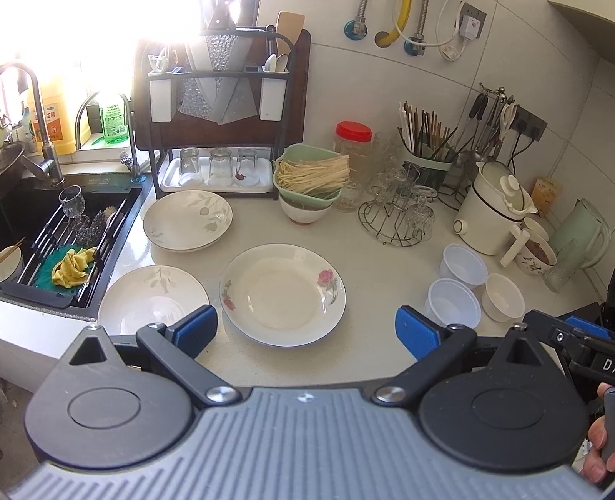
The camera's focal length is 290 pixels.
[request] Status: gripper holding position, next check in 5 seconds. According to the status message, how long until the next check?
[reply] 5 seconds
[request] How far into the scene is the white bench at column 368, row 277, counting from the camera? Use cm.
[reply] 55.2 cm
[request] the depth at the rose-patterned plate at column 282, row 294? Use cm.
[reply] 48.4 cm
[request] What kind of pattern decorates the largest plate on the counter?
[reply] pink flowers with leaves
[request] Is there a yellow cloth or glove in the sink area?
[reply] Yes, a crumpled yellow cloth or glove is in the sink area.
[request] Estimate the true distance between the white bench at column 368, row 277 and the rose-patterned plate at column 282, row 294. Use cm.
[reply] 17.6 cm
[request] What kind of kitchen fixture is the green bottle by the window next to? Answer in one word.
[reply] Faucet
